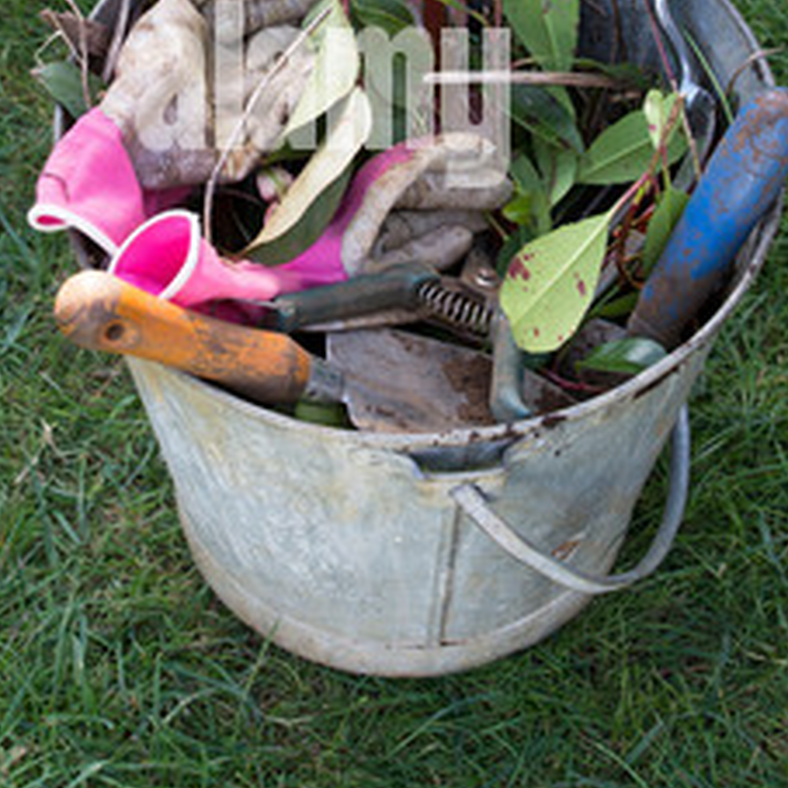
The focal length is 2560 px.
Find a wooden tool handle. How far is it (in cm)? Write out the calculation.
Location: (182, 338)
Endpoints: (57, 296), (307, 380)
Size in pixels = sqrt((307 - 57)^2 + (380 - 296)^2) = 264 px
Real size: about 10.8 cm
Distance = focal length * real size / size in pixels = 2560 * 10.8 / 264 = 104.7 cm
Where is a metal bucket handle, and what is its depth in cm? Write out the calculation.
Location: (567, 574)
Endpoints: (501, 546), (685, 501)
Size in pixels = sqrt((685 - 501)^2 + (546 - 501)^2) = 189 px
Real size: about 8.1 cm
Distance = focal length * real size / size in pixels = 2560 * 8.1 / 189 = 109.7 cm
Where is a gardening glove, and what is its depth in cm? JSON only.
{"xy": [210, 57], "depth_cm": 119.2}
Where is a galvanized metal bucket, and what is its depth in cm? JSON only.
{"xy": [446, 494], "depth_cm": 109.8}
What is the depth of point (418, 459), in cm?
108.0
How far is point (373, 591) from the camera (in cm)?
120.4
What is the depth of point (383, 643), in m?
1.26
